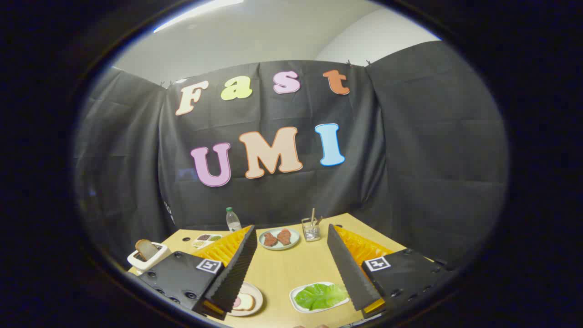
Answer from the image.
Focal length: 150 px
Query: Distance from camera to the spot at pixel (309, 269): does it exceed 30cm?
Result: yes
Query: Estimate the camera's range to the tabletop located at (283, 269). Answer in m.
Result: 0.443m
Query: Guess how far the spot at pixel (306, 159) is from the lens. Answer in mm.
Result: 965mm
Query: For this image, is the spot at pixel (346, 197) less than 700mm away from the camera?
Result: no
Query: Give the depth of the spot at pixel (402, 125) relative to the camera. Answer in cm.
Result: 79.1cm
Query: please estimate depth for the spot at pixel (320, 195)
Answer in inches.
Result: 38.7in
